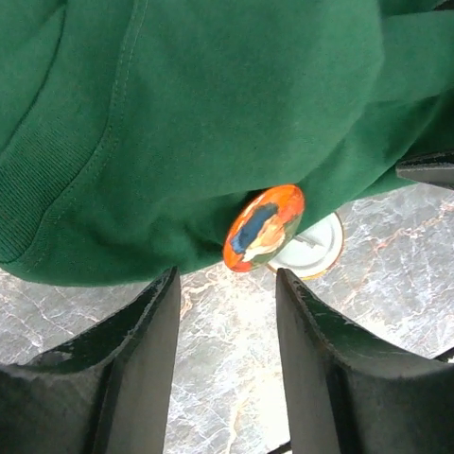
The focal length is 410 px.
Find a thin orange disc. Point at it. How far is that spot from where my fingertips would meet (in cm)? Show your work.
Where the fingertips would meet: at (228, 279), depth ≈ 14.9 cm
Thin orange disc: at (261, 234), depth ≈ 16.4 cm
Forward = object depth − fingertip depth = 16.4 − 14.9 = 1.5 cm
Right of the fingertips ≈ 1.3 cm
Down from the fingertips ≈ -1.6 cm
Distance = √(forward² + right² + down²) = √(1.5² + 1.3² + (-1.6)²) = 2.5 cm
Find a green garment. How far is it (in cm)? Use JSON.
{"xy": [86, 123], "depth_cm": 12.8}
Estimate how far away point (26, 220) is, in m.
0.125
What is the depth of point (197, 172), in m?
0.132
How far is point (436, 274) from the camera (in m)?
0.255
